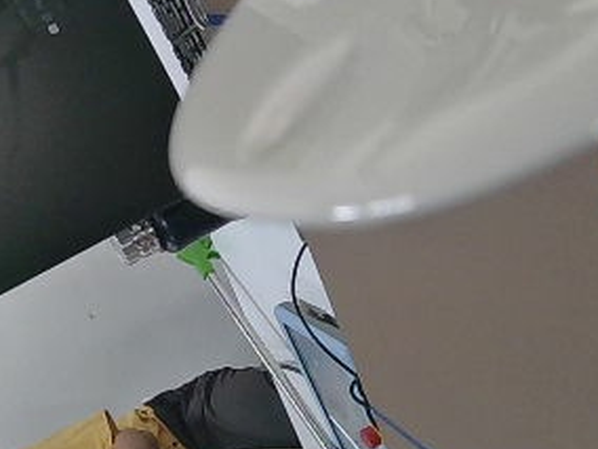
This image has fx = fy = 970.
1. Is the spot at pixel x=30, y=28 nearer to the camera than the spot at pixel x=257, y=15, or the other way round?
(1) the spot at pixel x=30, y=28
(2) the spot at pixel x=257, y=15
2
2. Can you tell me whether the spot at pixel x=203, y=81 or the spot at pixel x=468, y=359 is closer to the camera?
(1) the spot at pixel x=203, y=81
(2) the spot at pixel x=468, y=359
1
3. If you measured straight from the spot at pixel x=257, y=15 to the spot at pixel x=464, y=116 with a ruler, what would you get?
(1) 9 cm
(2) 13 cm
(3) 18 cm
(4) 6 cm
4
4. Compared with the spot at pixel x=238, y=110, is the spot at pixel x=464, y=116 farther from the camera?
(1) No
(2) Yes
1
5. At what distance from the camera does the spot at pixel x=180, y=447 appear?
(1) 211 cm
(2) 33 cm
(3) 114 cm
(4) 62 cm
1
